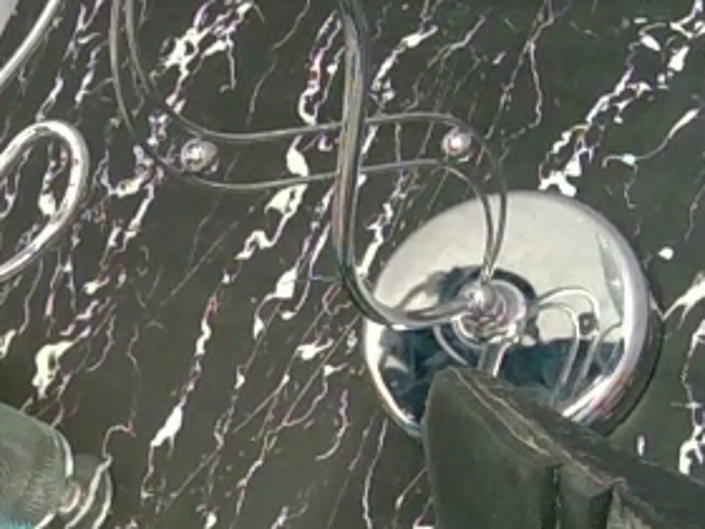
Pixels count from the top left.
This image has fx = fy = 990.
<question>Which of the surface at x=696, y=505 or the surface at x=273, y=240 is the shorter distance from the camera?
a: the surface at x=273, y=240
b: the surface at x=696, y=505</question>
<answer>b</answer>
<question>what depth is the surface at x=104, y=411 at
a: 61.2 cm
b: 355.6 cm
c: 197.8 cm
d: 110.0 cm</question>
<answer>a</answer>
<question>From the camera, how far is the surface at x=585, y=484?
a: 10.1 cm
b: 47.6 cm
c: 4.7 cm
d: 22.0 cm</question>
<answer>a</answer>
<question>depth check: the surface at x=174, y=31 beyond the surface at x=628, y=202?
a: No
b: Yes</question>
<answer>b</answer>
